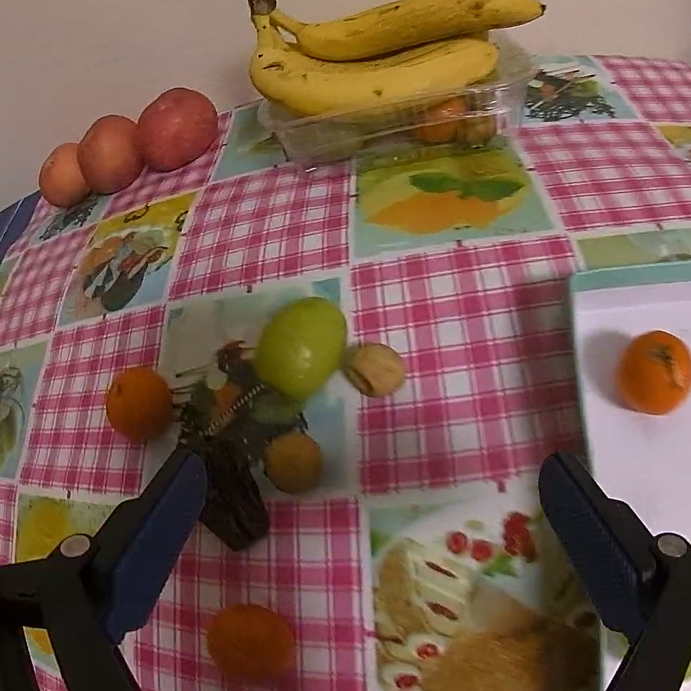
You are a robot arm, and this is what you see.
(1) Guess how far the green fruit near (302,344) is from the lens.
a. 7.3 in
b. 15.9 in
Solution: a.
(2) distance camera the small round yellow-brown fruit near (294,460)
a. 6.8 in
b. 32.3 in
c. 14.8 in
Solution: a.
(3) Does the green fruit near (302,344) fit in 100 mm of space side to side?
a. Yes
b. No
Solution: a.
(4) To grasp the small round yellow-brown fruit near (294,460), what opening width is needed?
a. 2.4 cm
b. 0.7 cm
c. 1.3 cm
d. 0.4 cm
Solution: a.
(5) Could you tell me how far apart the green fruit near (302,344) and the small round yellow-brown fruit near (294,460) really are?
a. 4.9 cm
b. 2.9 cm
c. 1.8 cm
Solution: a.
